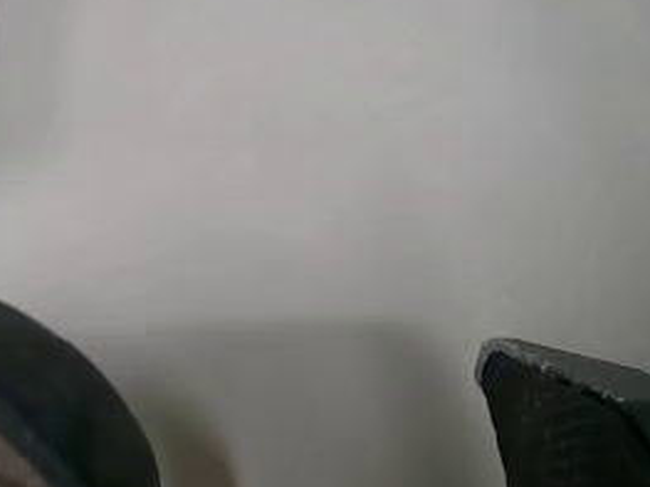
- camera range to the black tape roll at <23, 379>: 7 centimeters
- larger camera distance the surface at <186, 30> or the surface at <134, 438>: the surface at <186, 30>
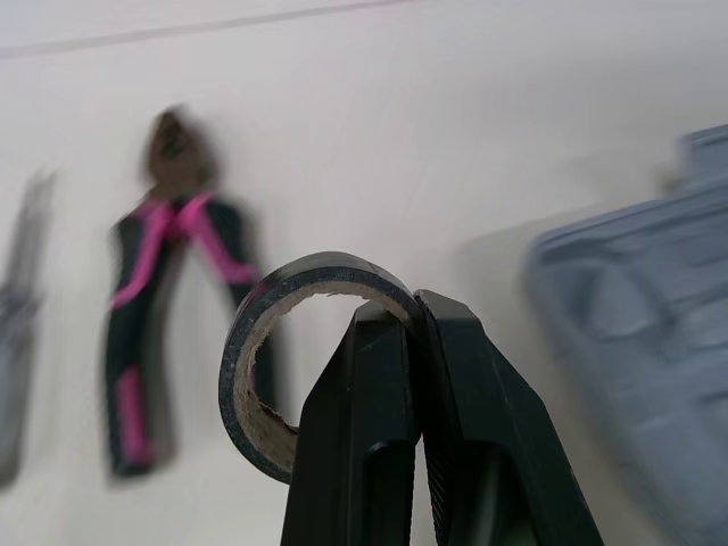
- camera range to the pliers at <131, 324>: 15 centimeters
- larger camera distance the surface at <266, 296> or the surface at <625, 446>: the surface at <625, 446>
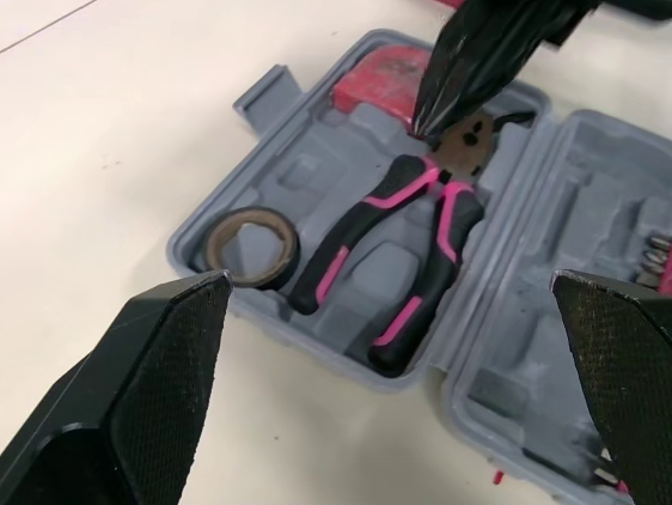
- camera range to the pliers at <447, 233>: 21 centimeters
- larger camera distance the surface at <399, 297> or the red block at <380, 77>: the red block at <380, 77>
